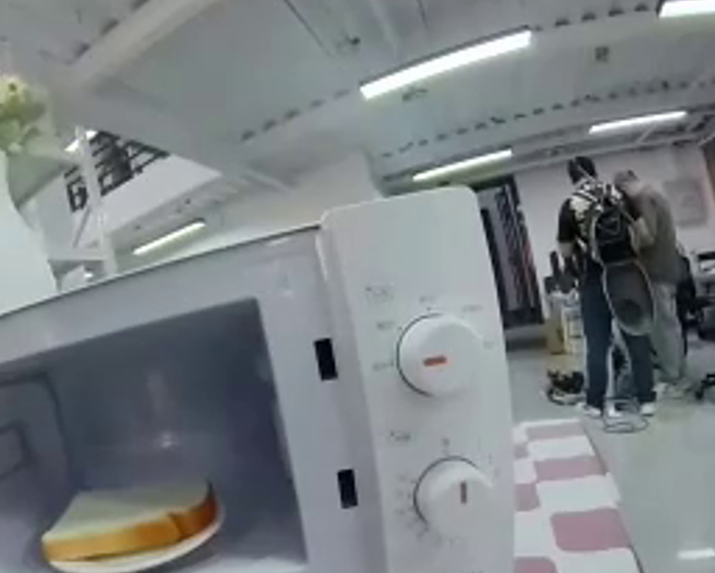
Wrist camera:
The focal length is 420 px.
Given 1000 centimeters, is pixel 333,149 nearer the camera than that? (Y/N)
Y

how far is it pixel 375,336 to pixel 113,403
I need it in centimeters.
They're about 39.2 centimeters apart.

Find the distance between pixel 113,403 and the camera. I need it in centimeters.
About 44.3 centimeters.

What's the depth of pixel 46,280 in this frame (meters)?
It's 0.330 meters away.

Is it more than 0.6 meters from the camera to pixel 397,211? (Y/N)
N

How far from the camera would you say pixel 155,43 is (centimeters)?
About 223.2 centimeters from the camera.

